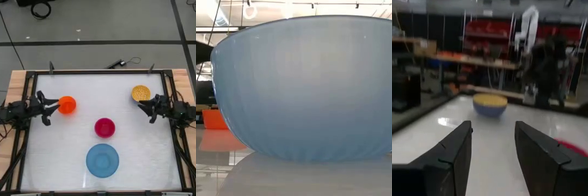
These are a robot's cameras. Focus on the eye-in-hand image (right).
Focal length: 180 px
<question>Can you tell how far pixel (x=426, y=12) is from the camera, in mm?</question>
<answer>4273 millimetres</answer>
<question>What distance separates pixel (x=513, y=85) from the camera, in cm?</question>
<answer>336.8 centimetres</answer>
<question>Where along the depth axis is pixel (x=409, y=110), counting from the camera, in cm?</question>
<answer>274.1 centimetres</answer>
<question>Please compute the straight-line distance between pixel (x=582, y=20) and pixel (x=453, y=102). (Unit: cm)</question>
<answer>429.2 centimetres</answer>
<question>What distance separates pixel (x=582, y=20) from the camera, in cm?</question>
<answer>398.4 centimetres</answer>
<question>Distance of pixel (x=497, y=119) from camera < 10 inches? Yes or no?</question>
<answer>no</answer>
